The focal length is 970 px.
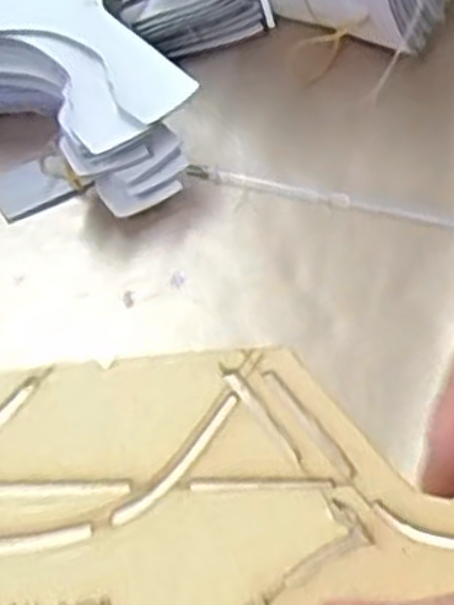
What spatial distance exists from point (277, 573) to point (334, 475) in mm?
20

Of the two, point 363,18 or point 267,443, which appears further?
point 363,18

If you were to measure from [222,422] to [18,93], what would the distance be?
0.980 ft

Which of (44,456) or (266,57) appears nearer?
(44,456)

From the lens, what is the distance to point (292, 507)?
16.4cm

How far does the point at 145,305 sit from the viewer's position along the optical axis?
381 millimetres

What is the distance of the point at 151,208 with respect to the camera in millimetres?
410

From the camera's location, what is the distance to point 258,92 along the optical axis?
17.95 inches

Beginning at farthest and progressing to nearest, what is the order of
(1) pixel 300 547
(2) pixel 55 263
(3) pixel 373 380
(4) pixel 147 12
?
(4) pixel 147 12 > (2) pixel 55 263 > (3) pixel 373 380 > (1) pixel 300 547

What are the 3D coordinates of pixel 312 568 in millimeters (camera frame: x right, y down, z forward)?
(14, 43, 160)

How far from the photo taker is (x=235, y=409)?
171 mm

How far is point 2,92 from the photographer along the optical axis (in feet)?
1.401

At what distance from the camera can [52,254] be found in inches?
15.76

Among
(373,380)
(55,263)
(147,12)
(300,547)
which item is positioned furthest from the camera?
(147,12)

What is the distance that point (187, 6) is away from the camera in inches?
17.99

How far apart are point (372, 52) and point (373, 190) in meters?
0.086

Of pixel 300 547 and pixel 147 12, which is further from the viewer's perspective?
pixel 147 12

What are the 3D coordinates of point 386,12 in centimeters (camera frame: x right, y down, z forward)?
(7.1, -12.9, 42.4)

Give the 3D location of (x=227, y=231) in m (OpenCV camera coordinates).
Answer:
(0.000, -0.030, 0.407)

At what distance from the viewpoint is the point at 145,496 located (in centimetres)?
16.3

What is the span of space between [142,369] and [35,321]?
21.2 cm

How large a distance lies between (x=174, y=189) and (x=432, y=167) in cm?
11.3
